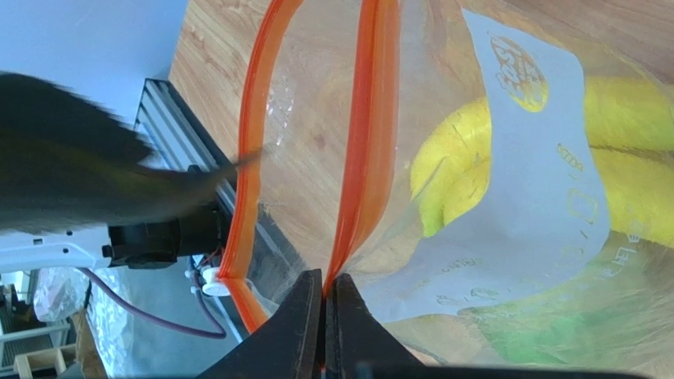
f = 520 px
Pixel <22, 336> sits 3.93 metres from the camera.
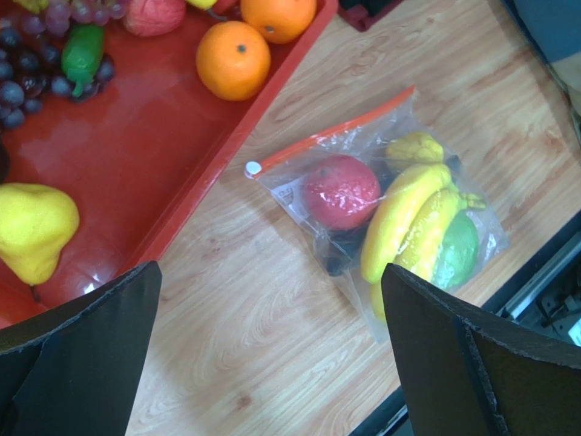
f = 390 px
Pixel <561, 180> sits 0.63 metres from the camera.
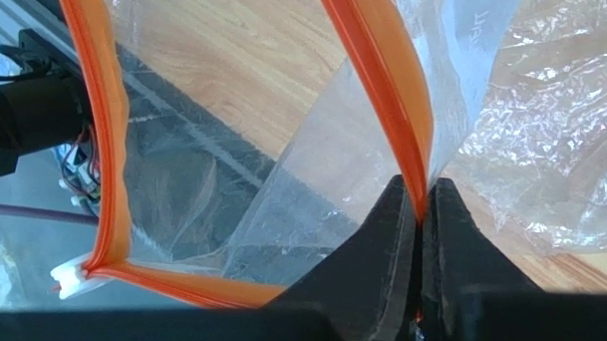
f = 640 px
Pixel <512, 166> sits 0.30 metres from the camera.
